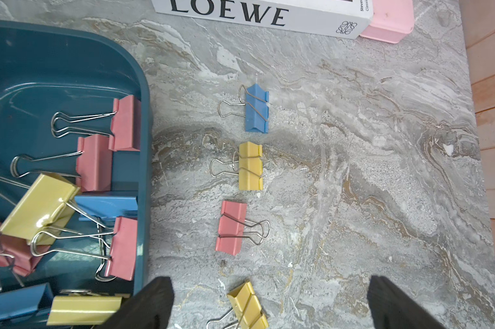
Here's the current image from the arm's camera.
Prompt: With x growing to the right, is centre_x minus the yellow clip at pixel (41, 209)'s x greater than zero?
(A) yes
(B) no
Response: A

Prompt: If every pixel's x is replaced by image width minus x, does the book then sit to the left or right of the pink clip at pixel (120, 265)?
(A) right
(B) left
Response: B

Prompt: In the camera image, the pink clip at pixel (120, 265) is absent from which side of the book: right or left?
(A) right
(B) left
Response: A

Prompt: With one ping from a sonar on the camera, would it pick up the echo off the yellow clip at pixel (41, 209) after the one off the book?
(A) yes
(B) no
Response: B

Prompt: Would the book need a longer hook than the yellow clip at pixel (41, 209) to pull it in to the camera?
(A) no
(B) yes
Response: B

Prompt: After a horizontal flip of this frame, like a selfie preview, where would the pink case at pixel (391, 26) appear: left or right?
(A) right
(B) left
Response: B

